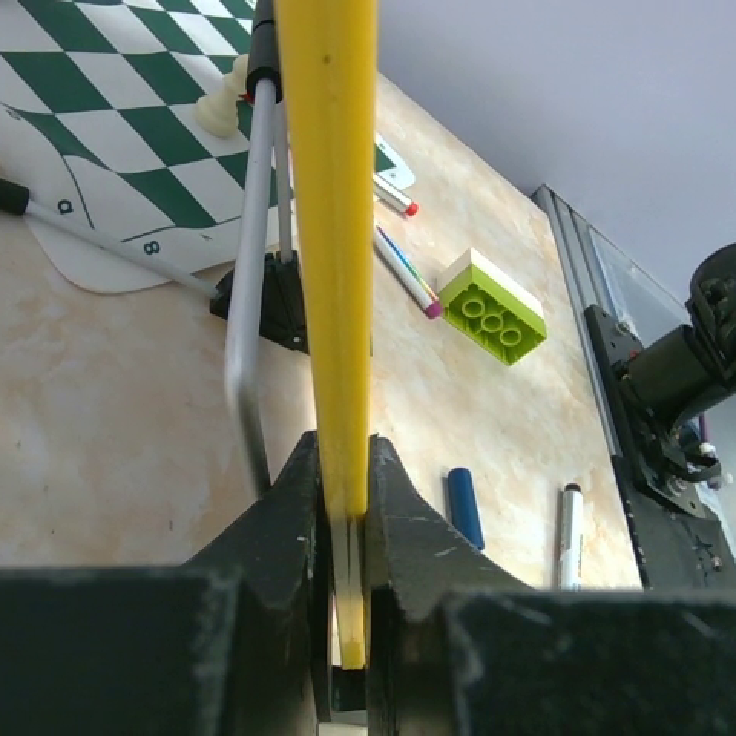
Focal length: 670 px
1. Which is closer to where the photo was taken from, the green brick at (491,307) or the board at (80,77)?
the board
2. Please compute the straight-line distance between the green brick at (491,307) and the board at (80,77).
around 25.3 centimeters
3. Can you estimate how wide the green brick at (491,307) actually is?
around 4.2 centimeters
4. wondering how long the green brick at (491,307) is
around 7.2 centimeters
